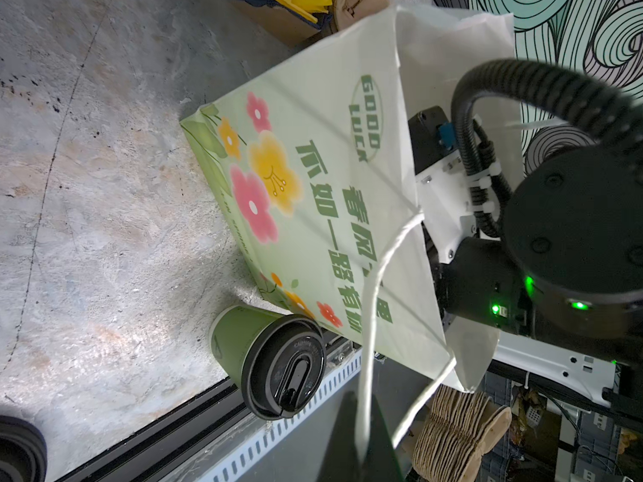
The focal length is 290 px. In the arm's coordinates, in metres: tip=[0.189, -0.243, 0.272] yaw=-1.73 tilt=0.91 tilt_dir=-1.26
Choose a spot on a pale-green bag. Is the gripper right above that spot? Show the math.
Pale-green bag: at (319, 189)
Where the gripper would land: (140, 277)
Gap right in the image ≈ 0.049 m
Gap up in the image ≈ 0.069 m
Image right, in the arm's axes = (cos(yaw), sin(yaw)) = (cos(-1.73), sin(-1.73)) = (-0.159, -0.987)
Image up, in the arm's axes = (-sin(yaw), cos(yaw)) = (0.987, -0.159)
Move = gap right × image right + gap up × image up = 0.049 × (-0.159, -0.987) + 0.069 × (0.987, -0.159) = (0.060, -0.059) m
New position = tip + move = (0.189, -0.243) + (0.060, -0.059) = (0.249, -0.302) m
Distance to move = √(0.060² + (-0.059)²) = 0.084 m
Lined up (within 0.02 m)? 0.084 ≥ 0.02, so no
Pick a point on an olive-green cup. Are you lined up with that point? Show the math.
Olive-green cup: at (234, 343)
Where the gripper would land: (140, 277)
Gap right in the image ≈ 0.054 m
Gap up in the image ≈ -0.059 m
Image right, in the arm's axes = (cos(yaw), sin(yaw)) = (cos(-1.73), sin(-1.73)) = (-0.159, -0.987)
Image up, in the arm's axes = (-sin(yaw), cos(yaw)) = (0.987, -0.159)
Move = gap right × image right + gap up × image up = 0.054 × (-0.159, -0.987) + (-0.059) × (0.987, -0.159) = (-0.067, -0.044) m
New position = tip + move = (0.189, -0.243) + (-0.067, -0.044) = (0.122, -0.287) m
Distance to move = √((-0.067)² + (-0.044)²) = 0.080 m
Lined up (within 0.02 m)? 0.080 ≥ 0.02, so no
